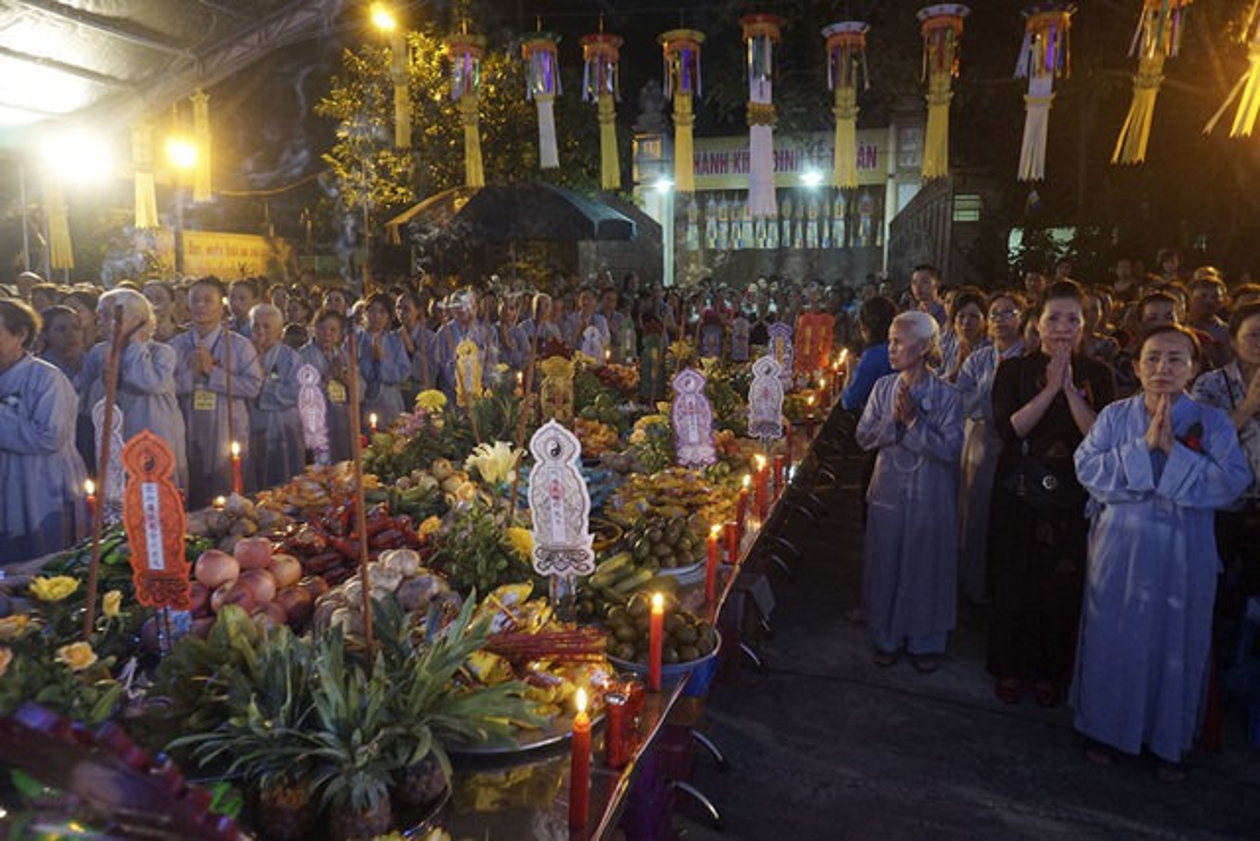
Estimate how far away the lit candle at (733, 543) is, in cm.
354.6
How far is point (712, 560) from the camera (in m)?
3.067
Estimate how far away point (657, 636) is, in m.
2.393
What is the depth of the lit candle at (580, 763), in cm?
177.2
